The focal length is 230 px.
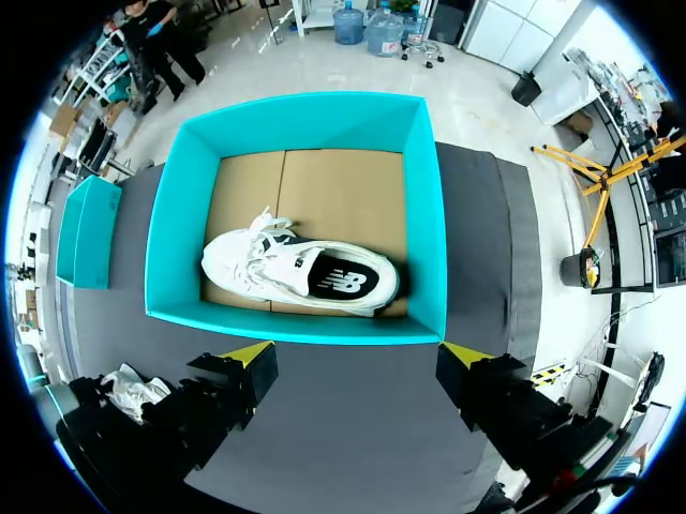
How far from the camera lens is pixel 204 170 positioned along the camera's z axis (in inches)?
12.16

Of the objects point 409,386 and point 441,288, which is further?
point 409,386

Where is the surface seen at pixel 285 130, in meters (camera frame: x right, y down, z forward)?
(-0.114, -0.211, 0.297)

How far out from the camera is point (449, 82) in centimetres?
129.1

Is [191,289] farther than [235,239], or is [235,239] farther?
[191,289]

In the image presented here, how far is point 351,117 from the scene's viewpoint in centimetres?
27.3

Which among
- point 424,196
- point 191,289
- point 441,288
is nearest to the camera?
point 441,288

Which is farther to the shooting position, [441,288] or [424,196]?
[424,196]

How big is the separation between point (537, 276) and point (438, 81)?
1785mm

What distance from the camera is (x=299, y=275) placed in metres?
0.226

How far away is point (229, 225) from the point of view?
342 mm

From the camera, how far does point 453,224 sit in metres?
0.356

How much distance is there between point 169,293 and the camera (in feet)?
0.803

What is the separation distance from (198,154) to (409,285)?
417 millimetres

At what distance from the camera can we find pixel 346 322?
27.5 cm

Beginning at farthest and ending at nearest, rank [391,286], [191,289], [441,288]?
[191,289], [391,286], [441,288]

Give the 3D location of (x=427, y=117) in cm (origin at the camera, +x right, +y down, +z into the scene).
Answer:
(8.6, -18.3, 22.9)

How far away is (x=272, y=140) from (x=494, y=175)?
424 mm

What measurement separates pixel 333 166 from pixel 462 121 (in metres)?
1.440

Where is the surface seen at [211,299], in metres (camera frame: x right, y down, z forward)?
(-0.254, 0.062, 0.328)

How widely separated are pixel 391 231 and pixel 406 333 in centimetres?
17.9

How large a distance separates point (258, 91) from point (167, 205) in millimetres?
1675

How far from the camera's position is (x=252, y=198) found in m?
0.347
